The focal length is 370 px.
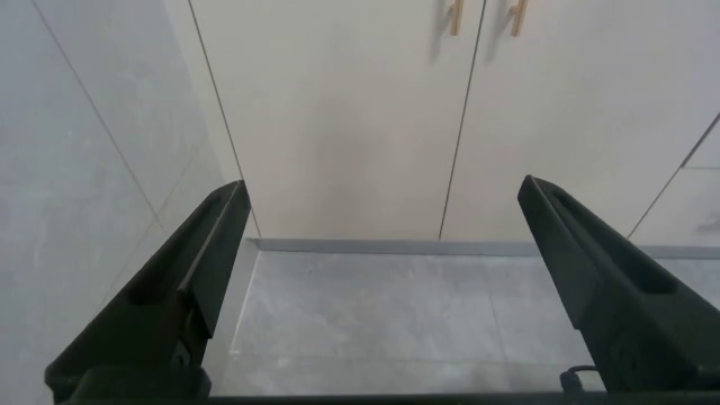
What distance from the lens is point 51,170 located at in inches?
12.70

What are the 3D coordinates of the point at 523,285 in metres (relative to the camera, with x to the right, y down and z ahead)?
(0.384, 0.180, 0.841)

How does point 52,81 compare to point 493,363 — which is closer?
point 52,81

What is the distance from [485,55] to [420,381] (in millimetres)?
580

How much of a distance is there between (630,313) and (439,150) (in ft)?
1.927

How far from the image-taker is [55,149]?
0.327 metres

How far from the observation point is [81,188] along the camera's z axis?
1.168 ft

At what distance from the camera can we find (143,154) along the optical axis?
0.447 m

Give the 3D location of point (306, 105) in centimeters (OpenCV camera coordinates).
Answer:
(-8.0, -16.2, 58.4)

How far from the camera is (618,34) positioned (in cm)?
50.5

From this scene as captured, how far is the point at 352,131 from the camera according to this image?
0.617 m

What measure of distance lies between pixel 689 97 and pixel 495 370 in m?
0.571

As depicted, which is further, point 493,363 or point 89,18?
point 493,363

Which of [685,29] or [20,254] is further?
[685,29]

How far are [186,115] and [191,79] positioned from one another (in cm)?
5.8

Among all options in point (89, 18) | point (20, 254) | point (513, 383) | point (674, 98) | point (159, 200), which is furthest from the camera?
point (513, 383)

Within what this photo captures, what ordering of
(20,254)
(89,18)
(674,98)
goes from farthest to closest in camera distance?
(674,98), (89,18), (20,254)

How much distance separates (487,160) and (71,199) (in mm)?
599

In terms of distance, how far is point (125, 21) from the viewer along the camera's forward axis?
409 millimetres

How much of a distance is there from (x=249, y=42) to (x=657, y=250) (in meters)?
0.988

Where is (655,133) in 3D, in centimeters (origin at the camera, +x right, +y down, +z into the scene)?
(50.8, -12.6, 61.6)

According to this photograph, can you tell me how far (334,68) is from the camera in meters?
0.543

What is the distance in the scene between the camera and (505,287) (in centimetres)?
83.5
